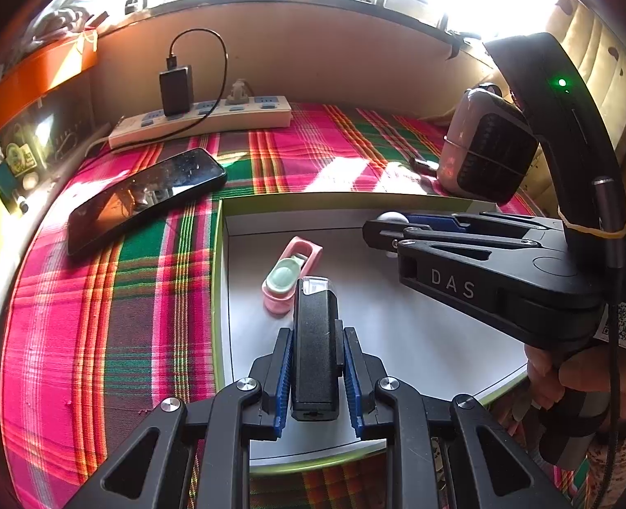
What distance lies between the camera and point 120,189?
0.593 feet

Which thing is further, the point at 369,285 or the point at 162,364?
the point at 369,285

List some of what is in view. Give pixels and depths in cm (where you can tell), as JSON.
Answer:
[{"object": "clear end cap", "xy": [316, 286]}, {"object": "pink-and-mint plastic clip", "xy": [289, 276], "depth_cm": 13.1}, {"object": "plaid-covered counter", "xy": [111, 304], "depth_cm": 12.7}]

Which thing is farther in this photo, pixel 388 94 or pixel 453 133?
pixel 388 94

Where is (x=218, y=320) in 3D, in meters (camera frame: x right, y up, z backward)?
(-0.043, -0.029, -0.107)

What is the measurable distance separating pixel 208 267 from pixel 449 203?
0.624 feet

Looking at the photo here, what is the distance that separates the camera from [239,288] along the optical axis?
147mm

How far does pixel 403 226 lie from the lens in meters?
0.141

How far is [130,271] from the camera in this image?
0.144 metres

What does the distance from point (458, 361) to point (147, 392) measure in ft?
0.622

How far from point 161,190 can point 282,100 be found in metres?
0.226

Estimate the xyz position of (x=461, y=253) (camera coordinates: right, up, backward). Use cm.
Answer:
(5.4, 0.1, -8.1)

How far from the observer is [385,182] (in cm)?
24.5

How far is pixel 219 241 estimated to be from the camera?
133 millimetres

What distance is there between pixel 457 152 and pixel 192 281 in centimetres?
26.9

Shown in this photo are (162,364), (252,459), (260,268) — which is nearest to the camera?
(252,459)

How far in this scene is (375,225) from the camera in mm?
159

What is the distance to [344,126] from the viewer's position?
0.333 m
